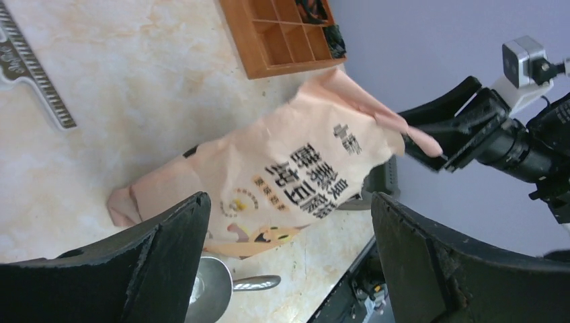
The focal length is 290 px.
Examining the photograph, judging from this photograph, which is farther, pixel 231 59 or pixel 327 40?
pixel 327 40

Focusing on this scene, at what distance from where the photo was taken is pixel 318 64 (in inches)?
25.44

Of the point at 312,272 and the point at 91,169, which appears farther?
the point at 312,272

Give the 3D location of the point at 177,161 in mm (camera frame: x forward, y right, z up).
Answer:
(289, -112, 0)

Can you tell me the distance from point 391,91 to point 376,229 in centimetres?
82.4

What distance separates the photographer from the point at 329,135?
0.254 m

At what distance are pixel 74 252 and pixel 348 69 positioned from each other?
95.0 centimetres

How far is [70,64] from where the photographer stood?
317 mm

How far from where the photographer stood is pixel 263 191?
0.909 ft

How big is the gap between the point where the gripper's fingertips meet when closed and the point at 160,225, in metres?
0.067

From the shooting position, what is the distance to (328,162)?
269 millimetres

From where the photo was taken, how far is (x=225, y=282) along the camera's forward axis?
0.369m

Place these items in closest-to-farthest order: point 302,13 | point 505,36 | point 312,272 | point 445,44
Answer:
point 312,272 < point 302,13 < point 505,36 < point 445,44

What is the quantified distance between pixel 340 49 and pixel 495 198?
23.27 inches

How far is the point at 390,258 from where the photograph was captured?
0.392 ft

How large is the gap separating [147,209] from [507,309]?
1.080 feet

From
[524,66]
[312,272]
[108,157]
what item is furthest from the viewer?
[312,272]

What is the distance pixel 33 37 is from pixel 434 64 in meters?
0.840

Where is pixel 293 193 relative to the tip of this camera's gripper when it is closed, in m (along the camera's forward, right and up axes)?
(0.130, 0.003, -0.011)

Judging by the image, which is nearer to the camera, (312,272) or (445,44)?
(312,272)

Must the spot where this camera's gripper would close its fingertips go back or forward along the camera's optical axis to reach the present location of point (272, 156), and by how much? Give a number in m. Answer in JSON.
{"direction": "forward", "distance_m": 0.105}

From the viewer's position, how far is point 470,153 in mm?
331

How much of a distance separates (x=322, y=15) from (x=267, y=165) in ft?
1.727

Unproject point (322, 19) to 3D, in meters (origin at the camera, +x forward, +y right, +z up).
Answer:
(0.659, 0.074, 0.324)

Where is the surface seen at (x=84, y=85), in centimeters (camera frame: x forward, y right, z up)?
(32.3, -23.1, 8.5)

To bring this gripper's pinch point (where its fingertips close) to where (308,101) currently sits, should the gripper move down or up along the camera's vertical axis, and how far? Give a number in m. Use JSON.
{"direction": "up", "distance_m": 0.068}

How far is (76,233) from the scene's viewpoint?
0.291m
